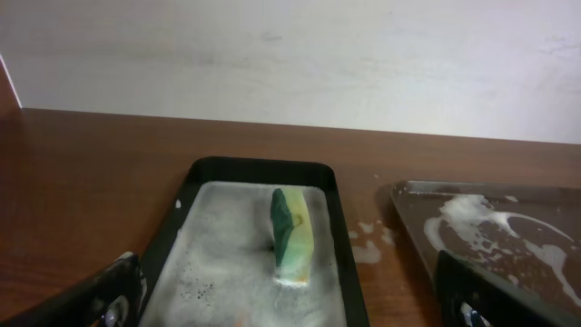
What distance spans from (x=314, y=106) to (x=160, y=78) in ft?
1.026

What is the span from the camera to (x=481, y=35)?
53.7 centimetres

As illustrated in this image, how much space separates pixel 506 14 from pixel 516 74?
0.123m

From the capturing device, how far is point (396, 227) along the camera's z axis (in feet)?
1.215

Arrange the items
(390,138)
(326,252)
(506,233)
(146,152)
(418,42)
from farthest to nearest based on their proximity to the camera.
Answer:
1. (390,138)
2. (418,42)
3. (146,152)
4. (506,233)
5. (326,252)

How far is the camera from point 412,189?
0.434 m

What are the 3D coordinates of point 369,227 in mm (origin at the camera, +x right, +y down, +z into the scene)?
(98, 79, 367)

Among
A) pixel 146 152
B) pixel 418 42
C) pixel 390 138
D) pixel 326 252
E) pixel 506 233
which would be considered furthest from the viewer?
pixel 390 138

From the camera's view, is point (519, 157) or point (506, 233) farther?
point (519, 157)

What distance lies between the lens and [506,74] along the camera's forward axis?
22.53 inches

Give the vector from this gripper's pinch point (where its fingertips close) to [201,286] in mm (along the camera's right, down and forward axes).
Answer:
(-82, 80, 178)

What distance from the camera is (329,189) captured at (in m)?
0.402

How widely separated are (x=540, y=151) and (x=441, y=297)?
2.295 ft

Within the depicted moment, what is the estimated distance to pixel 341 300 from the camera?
270mm

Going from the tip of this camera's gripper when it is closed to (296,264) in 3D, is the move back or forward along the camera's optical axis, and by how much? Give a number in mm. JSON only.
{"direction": "forward", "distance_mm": 176}

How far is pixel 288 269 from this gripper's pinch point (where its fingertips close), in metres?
0.190

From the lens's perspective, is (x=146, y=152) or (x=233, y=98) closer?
(x=146, y=152)

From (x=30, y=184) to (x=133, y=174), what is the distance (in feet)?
0.422

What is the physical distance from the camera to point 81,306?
0.068 m

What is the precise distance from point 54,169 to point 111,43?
0.864ft

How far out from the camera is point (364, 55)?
556 mm

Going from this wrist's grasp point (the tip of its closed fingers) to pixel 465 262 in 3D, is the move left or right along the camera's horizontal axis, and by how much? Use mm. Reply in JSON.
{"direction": "right", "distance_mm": 49}

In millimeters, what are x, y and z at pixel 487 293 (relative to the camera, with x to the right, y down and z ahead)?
(47, 31, 70)

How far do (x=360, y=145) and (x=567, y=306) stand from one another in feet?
1.176

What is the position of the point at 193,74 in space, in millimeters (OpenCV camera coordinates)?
(-191, -175, 576)

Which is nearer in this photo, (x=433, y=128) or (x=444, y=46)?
(x=444, y=46)

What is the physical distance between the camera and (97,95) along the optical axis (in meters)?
0.598
